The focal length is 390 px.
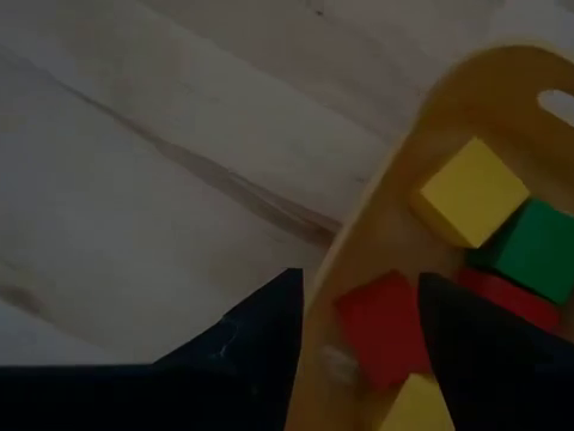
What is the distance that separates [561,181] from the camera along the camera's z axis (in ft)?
0.483

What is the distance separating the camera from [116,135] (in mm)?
175

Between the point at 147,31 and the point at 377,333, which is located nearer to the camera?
the point at 377,333

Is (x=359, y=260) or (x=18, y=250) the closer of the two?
(x=359, y=260)

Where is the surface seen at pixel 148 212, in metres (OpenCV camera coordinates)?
(-0.059, -0.001, 0.175)

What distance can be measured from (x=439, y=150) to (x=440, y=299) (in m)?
0.082

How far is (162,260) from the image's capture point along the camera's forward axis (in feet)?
0.574

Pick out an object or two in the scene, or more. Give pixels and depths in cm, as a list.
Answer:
- yellow bin (504, 108): 13.3 cm
- red block (378, 326): 14.3 cm

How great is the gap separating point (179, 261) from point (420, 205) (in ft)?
0.343

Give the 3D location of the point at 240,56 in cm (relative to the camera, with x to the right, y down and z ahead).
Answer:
(-1.9, -6.9, 17.1)

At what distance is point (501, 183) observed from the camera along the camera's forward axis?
13.6 centimetres

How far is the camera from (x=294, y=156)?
0.560 feet

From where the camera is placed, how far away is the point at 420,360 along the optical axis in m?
0.141

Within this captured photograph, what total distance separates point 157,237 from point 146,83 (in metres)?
0.067

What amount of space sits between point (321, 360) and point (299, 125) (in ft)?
0.330

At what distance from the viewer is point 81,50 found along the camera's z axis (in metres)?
0.175

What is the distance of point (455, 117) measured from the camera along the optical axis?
14.0 cm
